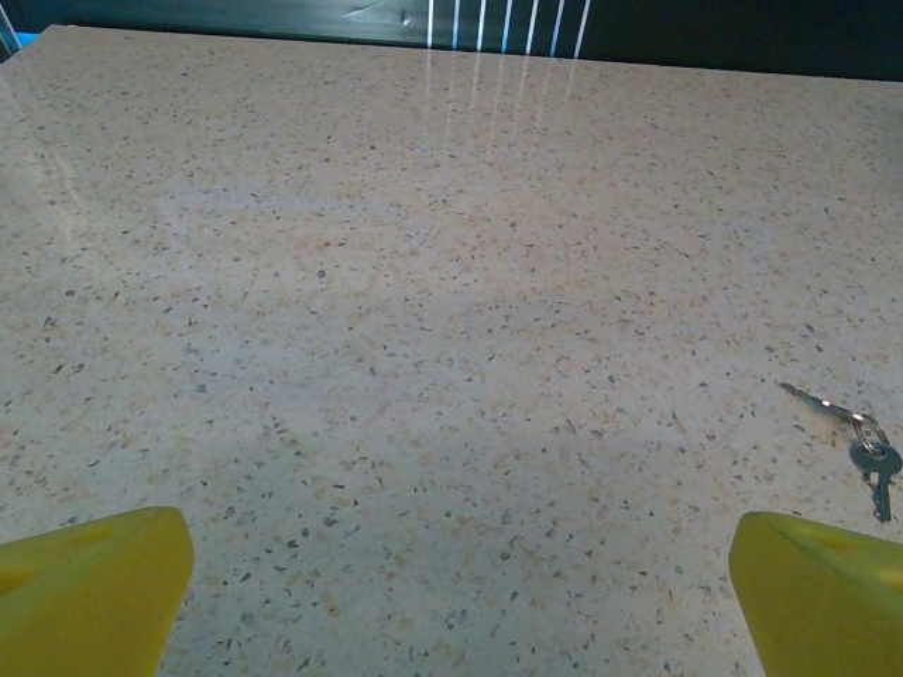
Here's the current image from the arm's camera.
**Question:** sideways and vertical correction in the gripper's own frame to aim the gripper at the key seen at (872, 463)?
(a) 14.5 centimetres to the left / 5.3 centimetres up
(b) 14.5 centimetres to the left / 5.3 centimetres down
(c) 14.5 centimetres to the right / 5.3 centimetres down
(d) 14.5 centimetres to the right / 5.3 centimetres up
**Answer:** c

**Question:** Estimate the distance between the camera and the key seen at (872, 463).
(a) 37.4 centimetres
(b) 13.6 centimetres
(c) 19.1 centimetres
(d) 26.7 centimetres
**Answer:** c

